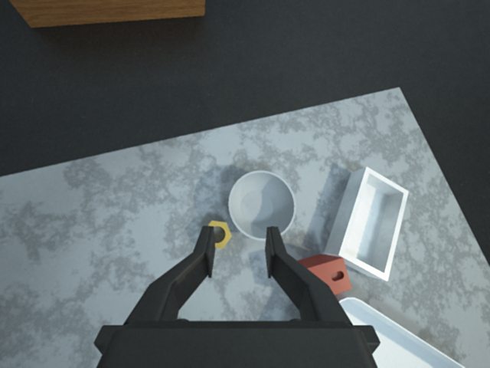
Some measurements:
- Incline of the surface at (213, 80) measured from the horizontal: 0°
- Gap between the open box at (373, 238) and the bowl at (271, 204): 8.9 centimetres
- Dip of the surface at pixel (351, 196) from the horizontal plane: 90°
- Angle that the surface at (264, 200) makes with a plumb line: 89°
